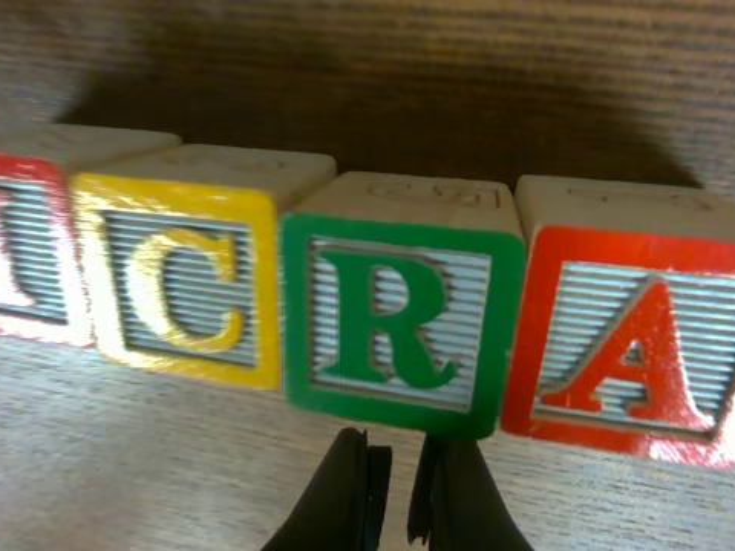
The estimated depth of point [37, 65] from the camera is 94 millimetres.
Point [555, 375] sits 62 millimetres from the camera.
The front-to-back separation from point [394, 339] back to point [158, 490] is 69 millimetres.
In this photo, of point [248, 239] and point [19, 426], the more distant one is point [19, 426].
